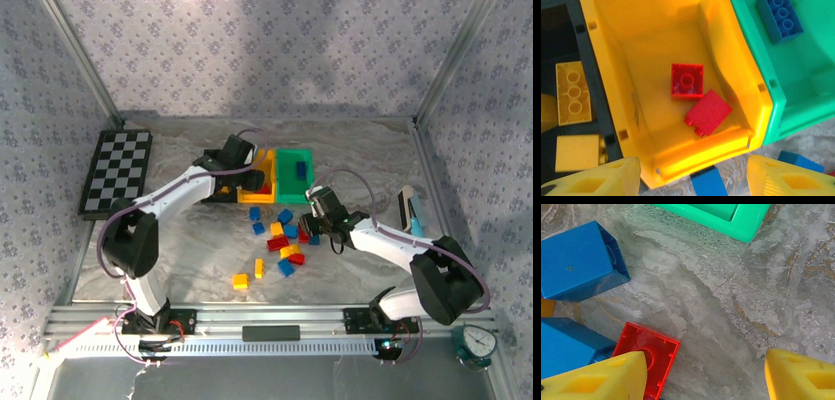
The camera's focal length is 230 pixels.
how far left-right is the red brick at pixel x=654, y=348 relative to the hand
A) 0.03 metres right B) 0.03 metres left

B

Moving forward 0.07 metres along where it's aimed, does the hand stay short of the red brick at pixel x=654, y=348?
A) Yes B) No

B

